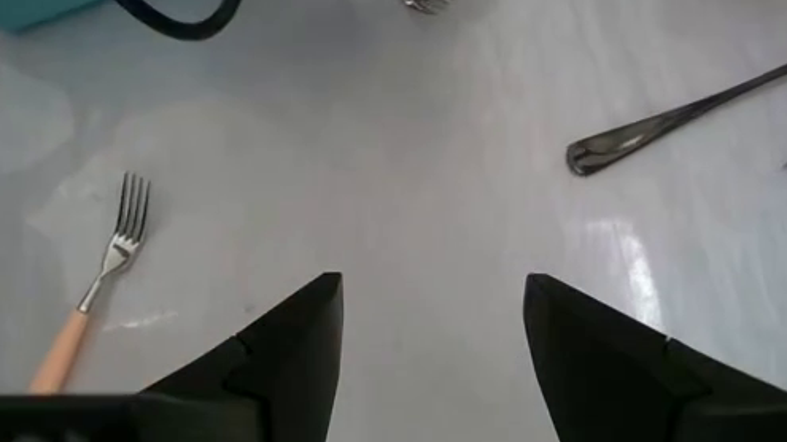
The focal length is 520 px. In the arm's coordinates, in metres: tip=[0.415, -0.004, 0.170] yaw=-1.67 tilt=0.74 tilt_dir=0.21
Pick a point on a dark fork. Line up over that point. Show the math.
Dark fork: at (595, 151)
Where the gripper would land: (499, 348)
Gap right in the picture ≈ 0.056 m
Gap up in the picture ≈ 0.096 m
Picture right, in the arm's axes = (cos(yaw), sin(yaw)) = (cos(-1.67), sin(-1.67)) = (-0.099, -0.995)
Picture up, in the arm's axes = (-sin(yaw), cos(yaw)) = (0.995, -0.099)
Move = gap right × picture right + gap up × picture up = 0.056 × (-0.099, -0.995) + 0.096 × (0.995, -0.099) = (0.090, -0.065) m
New position = tip + move = (0.415, -0.004) + (0.090, -0.065) = (0.505, -0.069) m
Distance to move = √(0.090² + (-0.065)²) = 0.111 m
Lined up already (within 0.02 m)? 0.111 ≥ 0.02, so no
